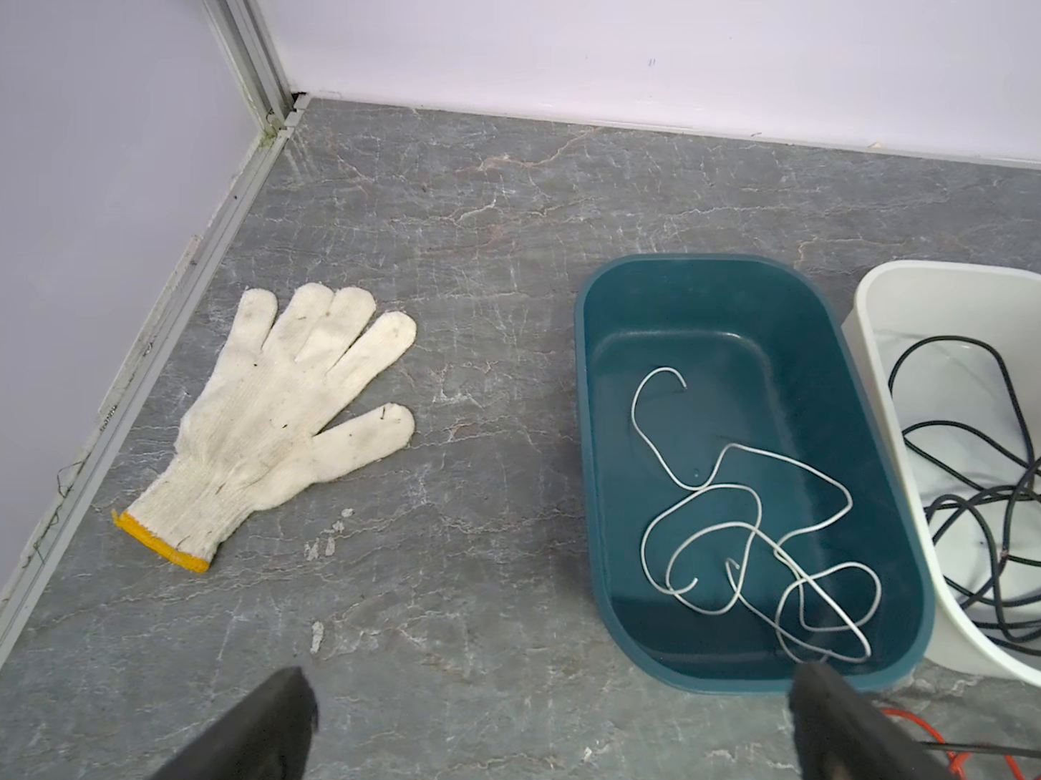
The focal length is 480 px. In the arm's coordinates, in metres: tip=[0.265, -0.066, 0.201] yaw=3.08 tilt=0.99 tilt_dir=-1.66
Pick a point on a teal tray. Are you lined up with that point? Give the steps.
Teal tray: at (730, 320)
Where the gripper would land if lowered straight down: (520, 716)
Gap right in the picture ≈ 0.151 m
Gap up in the picture ≈ 0.237 m
Picture right, in the arm's axes = (cos(yaw), sin(yaw)) = (cos(3.08), sin(3.08)) = (-0.998, 0.062)
Picture up, in the arm's axes = (-sin(yaw), cos(yaw)) = (-0.062, -0.998)
Move = gap right · picture right + gap up · picture up = 0.151 · (-0.998, 0.062) + 0.237 · (-0.062, -0.998) = (-0.165, -0.227) m
Target = tip + move = (0.265, -0.066) + (-0.165, -0.227) = (0.100, -0.293) m
Length of the move = √((-0.165)² + (-0.227)²) = 0.281 m
Lined up (within 0.02 m)? 0.281 ≥ 0.02, so no
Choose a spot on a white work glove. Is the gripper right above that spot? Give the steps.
White work glove: at (253, 454)
Where the gripper would land if lowered straight down: (520, 716)
Gap right in the picture ≈ -0.176 m
Gap up in the picture ≈ 0.138 m
Picture right, in the arm's axes = (cos(yaw), sin(yaw)) = (cos(3.08), sin(3.08)) = (-0.998, 0.062)
Picture up, in the arm's axes = (-sin(yaw), cos(yaw)) = (-0.062, -0.998)
Move = gap right · picture right + gap up · picture up = -0.176 · (-0.998, 0.062) + 0.138 · (-0.062, -0.998) = (0.167, -0.149) m
Target = tip + move = (0.265, -0.066) + (0.167, -0.149) = (0.432, -0.215) m
Length of the move = √(0.167² + (-0.149)²) = 0.224 m
Lined up (within 0.02 m)? 0.224 ≥ 0.02, so no
